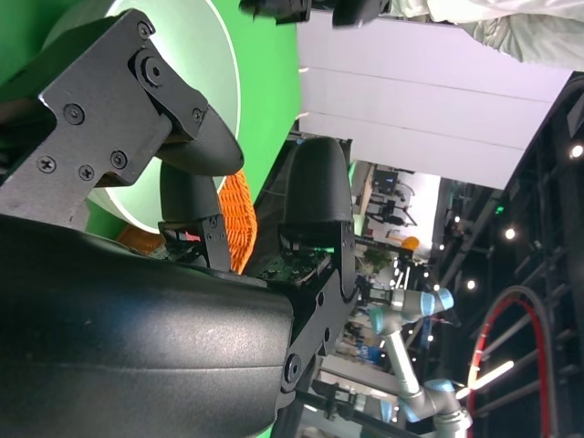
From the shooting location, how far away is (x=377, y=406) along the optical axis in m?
1.339

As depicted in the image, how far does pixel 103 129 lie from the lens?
0.319ft

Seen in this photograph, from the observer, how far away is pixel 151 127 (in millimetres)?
114

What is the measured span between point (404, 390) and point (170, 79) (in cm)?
162.0

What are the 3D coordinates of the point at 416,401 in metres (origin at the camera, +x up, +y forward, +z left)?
(-0.775, 1.479, -0.504)

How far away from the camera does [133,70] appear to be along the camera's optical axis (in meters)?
0.106

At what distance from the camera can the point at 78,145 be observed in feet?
0.297

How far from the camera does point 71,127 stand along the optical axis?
0.291ft

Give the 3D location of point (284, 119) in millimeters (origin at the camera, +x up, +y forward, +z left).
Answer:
(272, 974, 34)

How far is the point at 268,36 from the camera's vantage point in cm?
73.9

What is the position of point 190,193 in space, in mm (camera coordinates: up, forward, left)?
(13, 190, 57)

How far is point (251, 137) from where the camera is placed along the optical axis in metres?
0.757

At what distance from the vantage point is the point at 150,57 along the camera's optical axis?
0.112 metres
